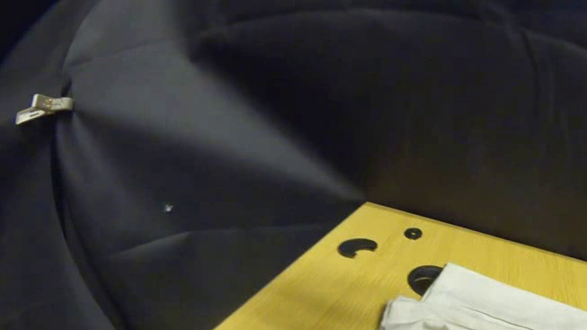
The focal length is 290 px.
I'd like to know which is nearer the camera: pixel 452,23 or pixel 506,227.
Answer:
pixel 452,23
Say which is more distant from the camera: pixel 437,46 or pixel 200,223.
Answer:
pixel 200,223
Give me the depth of pixel 387,138. I need it in cm. Number only.
Answer:
31.9
